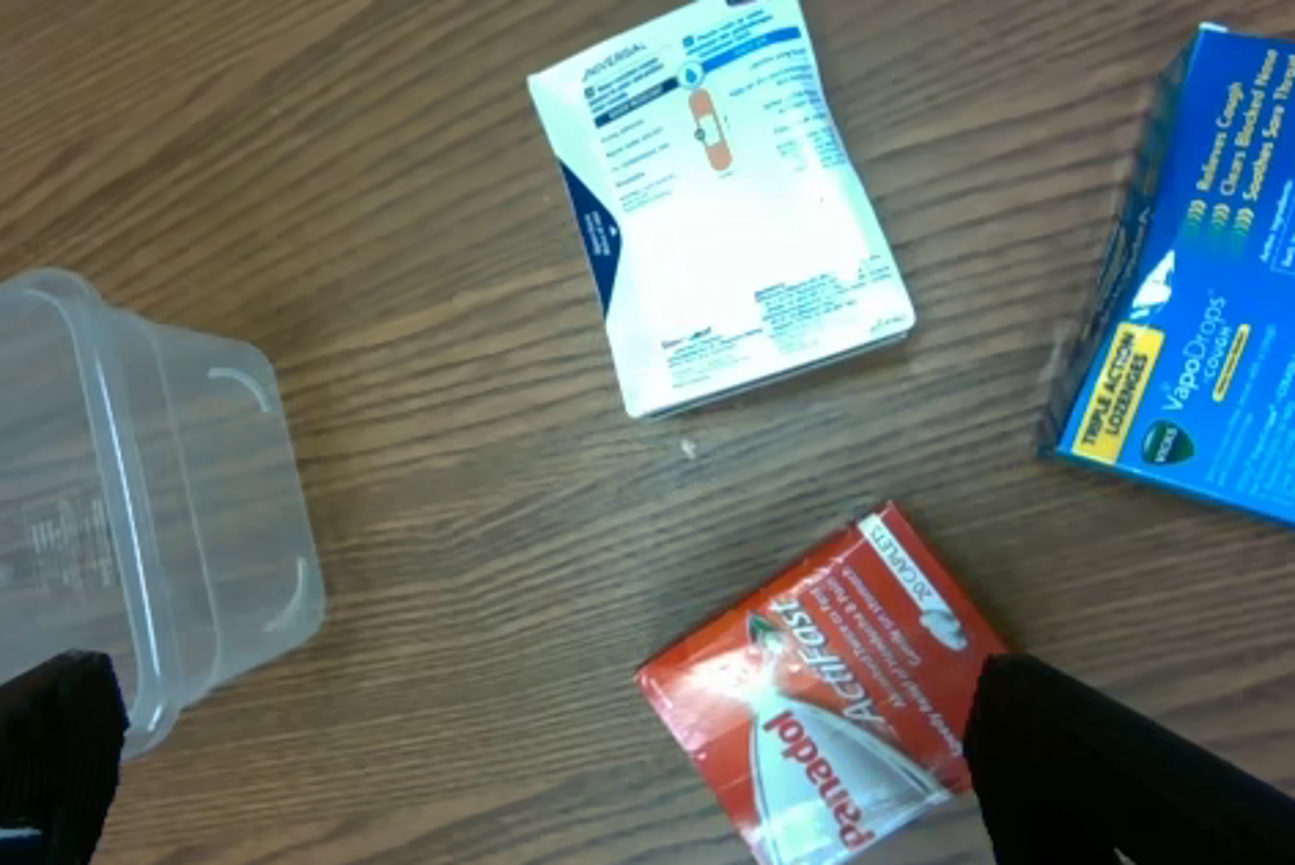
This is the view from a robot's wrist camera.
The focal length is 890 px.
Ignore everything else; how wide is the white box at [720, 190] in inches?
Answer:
2.9 inches
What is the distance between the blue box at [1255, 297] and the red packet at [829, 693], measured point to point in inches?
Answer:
5.5 inches
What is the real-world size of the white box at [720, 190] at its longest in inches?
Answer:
4.3 inches
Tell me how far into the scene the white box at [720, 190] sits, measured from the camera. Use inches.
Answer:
9.7 inches
